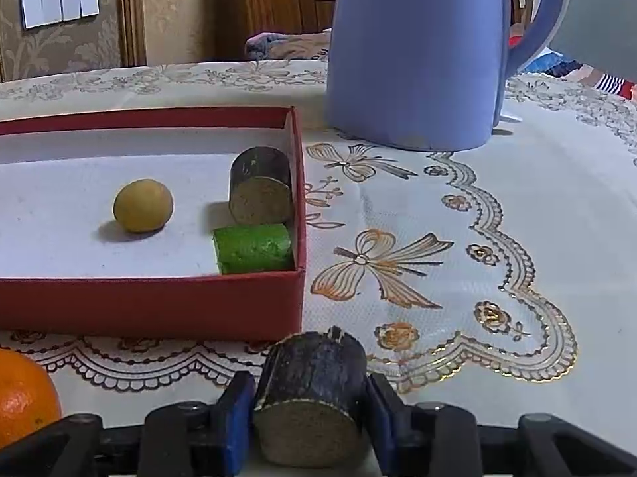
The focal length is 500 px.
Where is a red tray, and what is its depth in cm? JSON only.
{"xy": [58, 306], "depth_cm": 17.4}
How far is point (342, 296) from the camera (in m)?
0.220
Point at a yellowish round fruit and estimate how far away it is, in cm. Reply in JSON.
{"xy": [142, 205], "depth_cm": 23.9}
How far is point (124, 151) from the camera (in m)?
0.332
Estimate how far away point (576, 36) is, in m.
2.861
